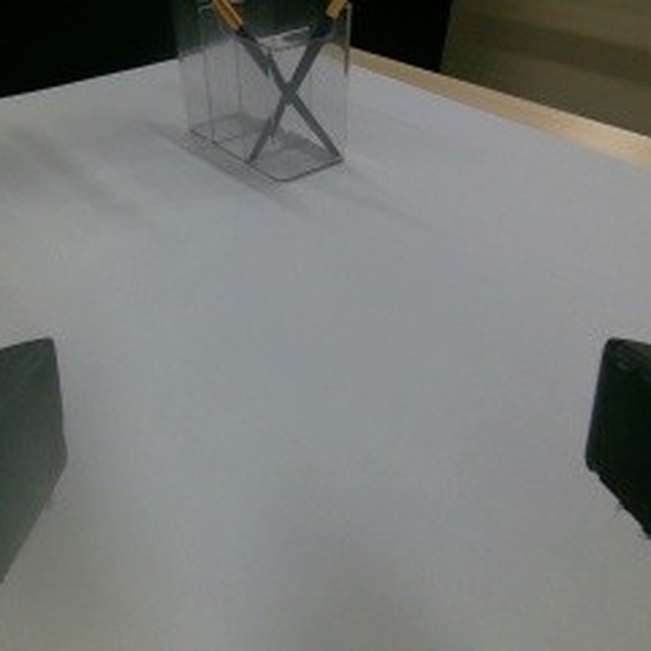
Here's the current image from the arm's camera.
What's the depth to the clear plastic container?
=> 35.6 cm
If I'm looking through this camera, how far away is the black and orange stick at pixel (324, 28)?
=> 35.0 cm
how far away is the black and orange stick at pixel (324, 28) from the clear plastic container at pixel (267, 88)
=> 4.8 cm
